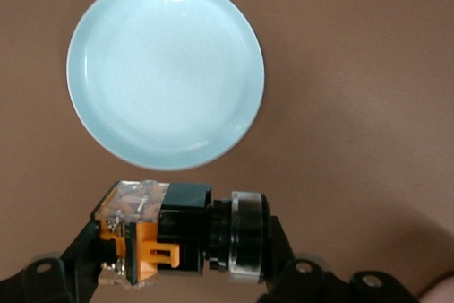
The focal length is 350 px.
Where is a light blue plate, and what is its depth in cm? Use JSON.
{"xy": [166, 75], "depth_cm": 33.9}
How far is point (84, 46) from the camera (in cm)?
32.2
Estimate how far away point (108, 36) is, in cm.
32.5
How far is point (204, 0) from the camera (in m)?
0.313
